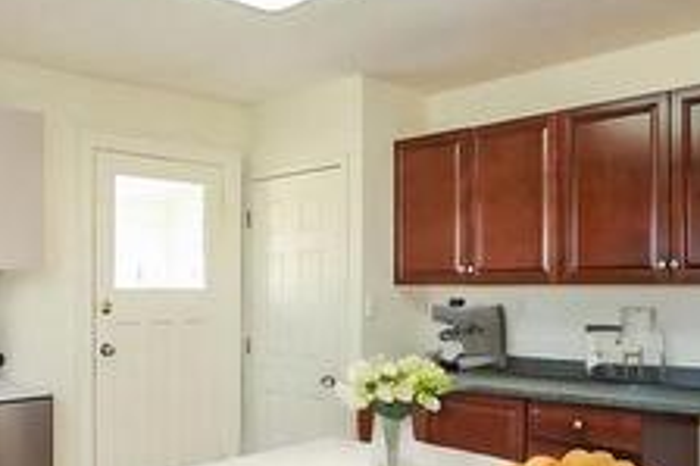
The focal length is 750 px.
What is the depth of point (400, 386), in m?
1.890
